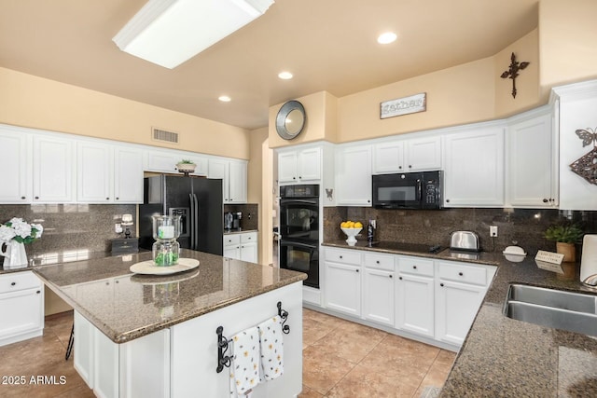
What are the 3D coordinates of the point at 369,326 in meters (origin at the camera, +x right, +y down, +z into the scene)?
(0.78, 1.40, 3.24)

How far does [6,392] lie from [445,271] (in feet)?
11.8

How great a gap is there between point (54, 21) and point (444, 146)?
351 centimetres

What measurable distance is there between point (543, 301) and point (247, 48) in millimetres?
2804

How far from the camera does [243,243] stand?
16.4ft

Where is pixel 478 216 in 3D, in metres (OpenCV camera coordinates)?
(1.86, 0.18, 3.05)

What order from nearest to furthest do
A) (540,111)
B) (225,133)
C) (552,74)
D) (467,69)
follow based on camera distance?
(552,74) < (540,111) < (467,69) < (225,133)

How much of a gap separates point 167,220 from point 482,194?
2.78 meters

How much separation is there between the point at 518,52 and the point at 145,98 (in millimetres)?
4010

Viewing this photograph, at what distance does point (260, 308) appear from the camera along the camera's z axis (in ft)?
5.45

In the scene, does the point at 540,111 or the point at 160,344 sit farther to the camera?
the point at 540,111

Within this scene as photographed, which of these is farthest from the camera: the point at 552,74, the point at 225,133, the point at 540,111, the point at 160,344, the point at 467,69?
the point at 225,133

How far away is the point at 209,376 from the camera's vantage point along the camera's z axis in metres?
1.40

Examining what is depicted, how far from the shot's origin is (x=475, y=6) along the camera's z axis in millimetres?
2020

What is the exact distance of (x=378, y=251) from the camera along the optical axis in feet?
10.2

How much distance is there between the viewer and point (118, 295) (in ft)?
4.80

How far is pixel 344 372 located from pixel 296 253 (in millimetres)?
1672

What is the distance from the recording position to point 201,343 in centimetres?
136

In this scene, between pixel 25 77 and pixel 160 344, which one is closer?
pixel 160 344

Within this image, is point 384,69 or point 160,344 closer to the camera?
point 160,344

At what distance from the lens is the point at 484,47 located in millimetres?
2557

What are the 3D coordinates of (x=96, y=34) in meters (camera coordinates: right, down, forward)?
(-1.60, -1.31, 2.35)

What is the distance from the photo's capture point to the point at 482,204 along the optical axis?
2830mm
